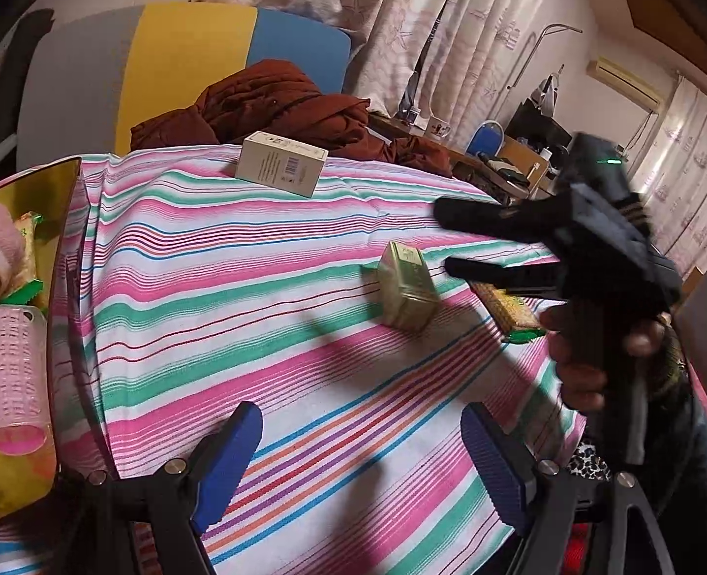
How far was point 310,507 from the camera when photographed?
0.326ft

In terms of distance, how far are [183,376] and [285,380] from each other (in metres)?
0.052

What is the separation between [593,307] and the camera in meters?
0.147

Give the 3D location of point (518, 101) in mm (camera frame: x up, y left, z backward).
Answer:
(1481, -1240, -1753)

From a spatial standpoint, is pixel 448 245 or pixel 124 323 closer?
pixel 124 323

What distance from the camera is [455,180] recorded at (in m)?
0.725

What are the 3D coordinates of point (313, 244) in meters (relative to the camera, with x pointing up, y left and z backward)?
(0.038, 0.035, -0.260)

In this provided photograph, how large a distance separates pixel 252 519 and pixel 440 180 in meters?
0.691

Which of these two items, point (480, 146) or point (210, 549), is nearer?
point (210, 549)

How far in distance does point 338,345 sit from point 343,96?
16.00 inches

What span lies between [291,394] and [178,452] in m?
0.063

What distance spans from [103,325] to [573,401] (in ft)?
0.927

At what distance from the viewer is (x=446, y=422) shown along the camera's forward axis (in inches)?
6.18

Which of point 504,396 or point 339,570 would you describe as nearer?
point 339,570

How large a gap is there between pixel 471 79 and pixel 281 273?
1611 millimetres

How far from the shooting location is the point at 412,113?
1.290 meters

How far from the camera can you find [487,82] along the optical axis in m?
1.272

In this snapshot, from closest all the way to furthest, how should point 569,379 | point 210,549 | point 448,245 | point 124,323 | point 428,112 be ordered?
point 210,549, point 124,323, point 569,379, point 448,245, point 428,112

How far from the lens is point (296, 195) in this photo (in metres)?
0.332

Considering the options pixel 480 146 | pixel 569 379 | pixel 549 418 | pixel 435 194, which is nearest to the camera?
pixel 569 379

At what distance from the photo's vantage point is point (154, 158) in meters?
0.297

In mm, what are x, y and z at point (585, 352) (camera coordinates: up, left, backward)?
(-37, -148, -148)

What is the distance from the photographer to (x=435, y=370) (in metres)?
0.188
